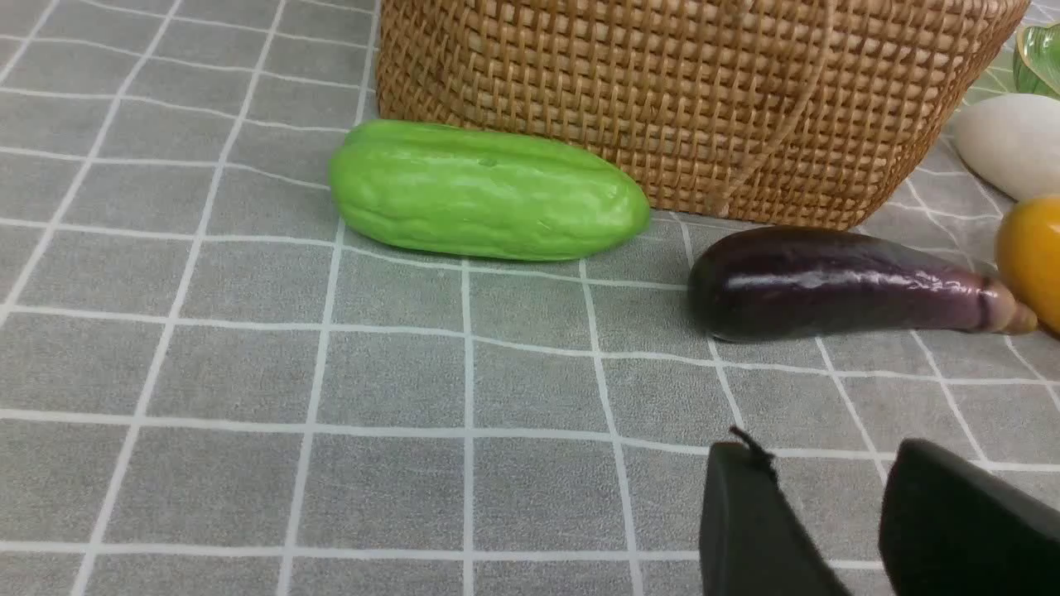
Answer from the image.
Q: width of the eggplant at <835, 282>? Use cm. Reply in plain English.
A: From the image, the width of the eggplant at <835, 282> is estimated at 3.9 cm.
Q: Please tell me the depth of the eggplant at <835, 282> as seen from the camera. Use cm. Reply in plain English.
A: The camera sees the eggplant at <835, 282> at a depth of 28.1 cm.
